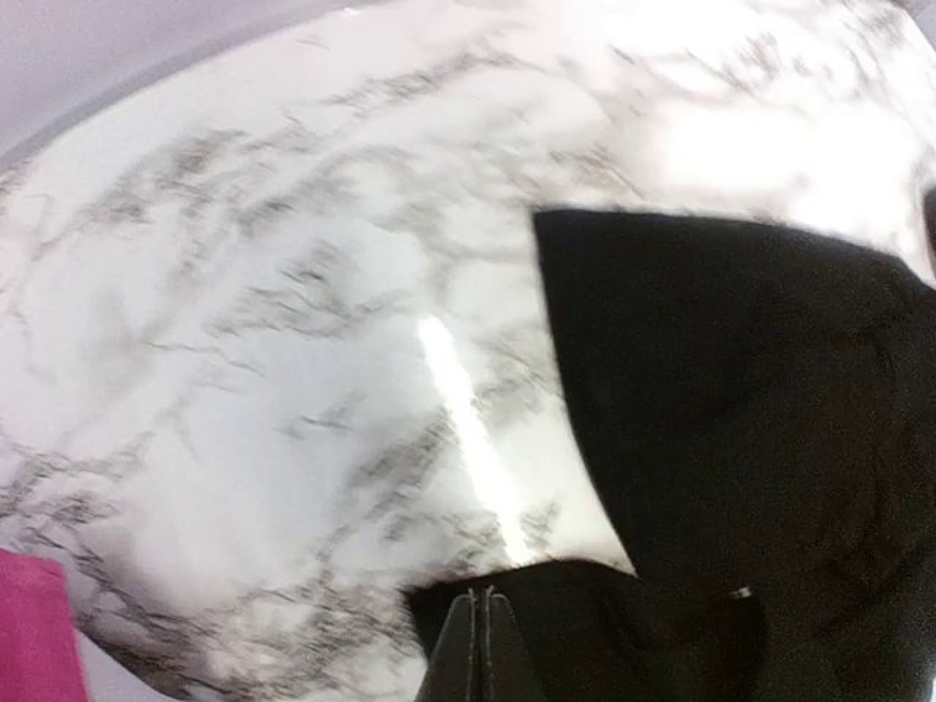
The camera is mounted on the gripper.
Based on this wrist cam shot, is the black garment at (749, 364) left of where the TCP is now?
nope
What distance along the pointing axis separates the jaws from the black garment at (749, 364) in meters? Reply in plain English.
That'd be 0.124 m.
